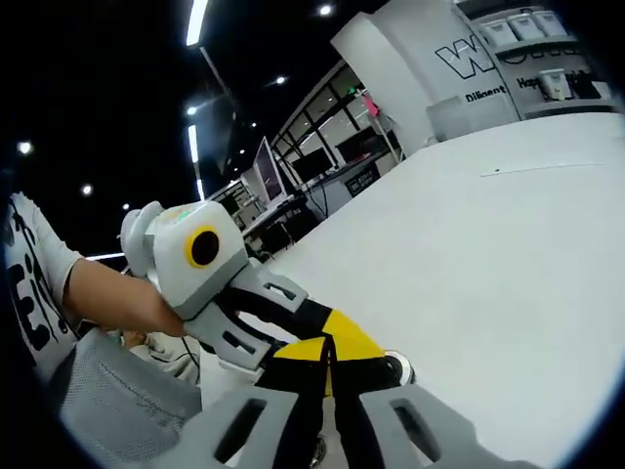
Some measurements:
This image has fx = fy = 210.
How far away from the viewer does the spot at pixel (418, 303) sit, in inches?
approximately 6.8in

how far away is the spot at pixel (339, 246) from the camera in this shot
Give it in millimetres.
approximately 403mm

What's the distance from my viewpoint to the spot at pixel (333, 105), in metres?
approximately 3.255m

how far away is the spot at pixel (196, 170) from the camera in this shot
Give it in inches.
approximately 140.0in

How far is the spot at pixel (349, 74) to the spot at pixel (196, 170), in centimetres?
approximately 345.7cm

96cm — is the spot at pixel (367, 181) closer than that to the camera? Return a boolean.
false

